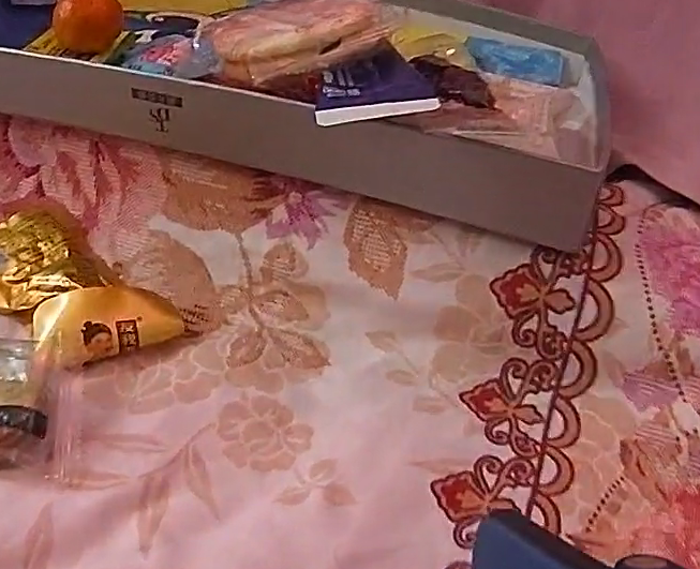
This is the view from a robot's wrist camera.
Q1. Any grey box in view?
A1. yes

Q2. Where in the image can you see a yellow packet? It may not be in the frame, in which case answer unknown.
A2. (x=112, y=327)

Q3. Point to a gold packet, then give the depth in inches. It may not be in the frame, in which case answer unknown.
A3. (x=29, y=260), 13.1 inches

